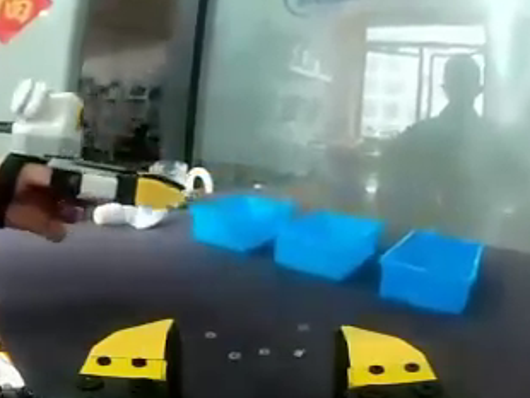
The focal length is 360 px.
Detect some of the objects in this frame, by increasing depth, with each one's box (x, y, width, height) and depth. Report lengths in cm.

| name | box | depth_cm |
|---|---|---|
| blue plastic bin | [380, 231, 104, 83] | 37.4 |
| blue plastic bin | [275, 212, 106, 68] | 45.8 |
| blue plastic bin | [190, 195, 106, 58] | 54.2 |

